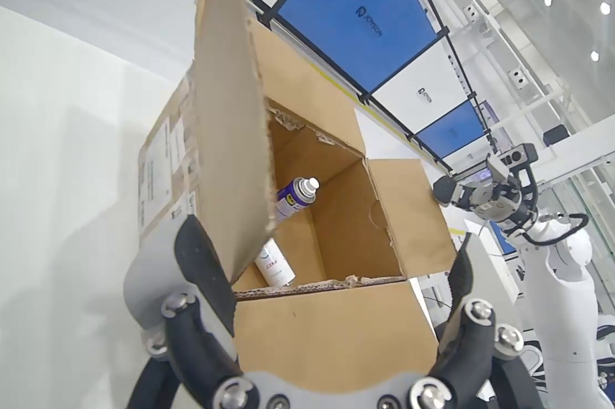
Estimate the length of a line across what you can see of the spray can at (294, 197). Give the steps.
Real size: about 4.1 cm
Edges: (288, 185), (301, 209)
Apparent size = sqrt((301 - 288)^2 + (209 - 185)^2) = 27 px
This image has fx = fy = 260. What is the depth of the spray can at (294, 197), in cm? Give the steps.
Depth = focal length * real size / apparent size = 260 * 4.1 / 27 = 39.5 cm
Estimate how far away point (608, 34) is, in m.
4.252
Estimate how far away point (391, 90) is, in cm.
325.0
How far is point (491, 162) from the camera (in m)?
0.384
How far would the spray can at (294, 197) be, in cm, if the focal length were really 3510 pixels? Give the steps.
Depth = focal length * real size / apparent size = 3510 * 4.1 / 27 = 533.0 cm
